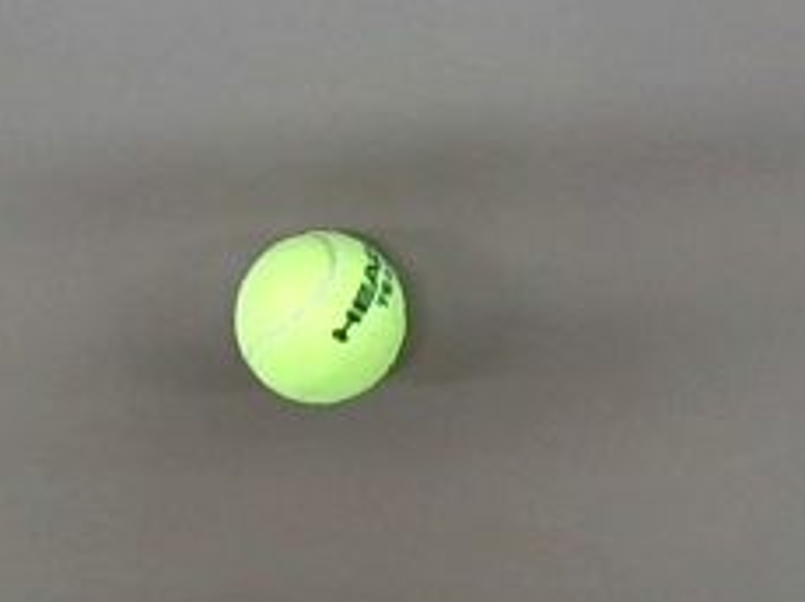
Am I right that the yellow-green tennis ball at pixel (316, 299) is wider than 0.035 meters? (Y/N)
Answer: Y
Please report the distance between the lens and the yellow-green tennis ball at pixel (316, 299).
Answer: 476 millimeters
